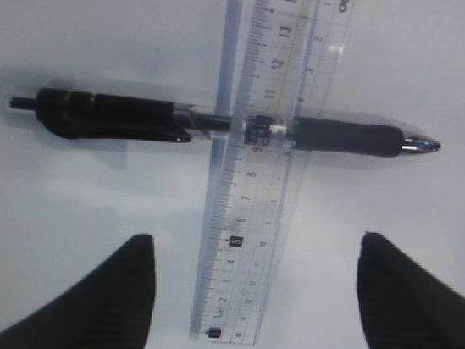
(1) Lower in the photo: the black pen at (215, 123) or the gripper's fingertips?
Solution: In the photo, the gripper's fingertips appear lower than the black pen at (215, 123).
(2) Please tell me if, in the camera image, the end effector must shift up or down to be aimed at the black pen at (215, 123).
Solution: For the fingers to point right at the black pen at (215, 123), the wrist-cam view says move up.
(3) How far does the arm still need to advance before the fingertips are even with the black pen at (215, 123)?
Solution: Counting only the direction the gripper points, the black pen at (215, 123) is ahead of the jaw tips by 3.5cm.
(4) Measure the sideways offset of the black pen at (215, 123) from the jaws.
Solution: Measured sideways from the fingers, the position of the black pen at (215, 123) is 1.4cm left.
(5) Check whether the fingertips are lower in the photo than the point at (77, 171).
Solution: Yes.
